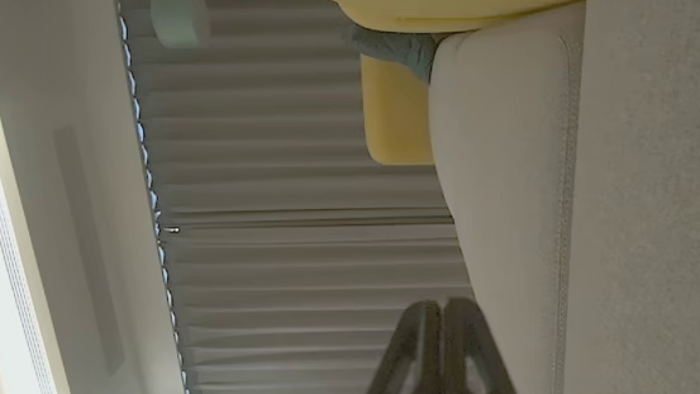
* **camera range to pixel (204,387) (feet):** 14.6
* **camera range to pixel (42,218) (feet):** 11.6
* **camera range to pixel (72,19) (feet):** 12.9
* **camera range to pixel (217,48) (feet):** 12.9
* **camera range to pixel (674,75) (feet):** 0.8
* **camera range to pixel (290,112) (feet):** 13.1
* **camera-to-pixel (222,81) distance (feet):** 13.1
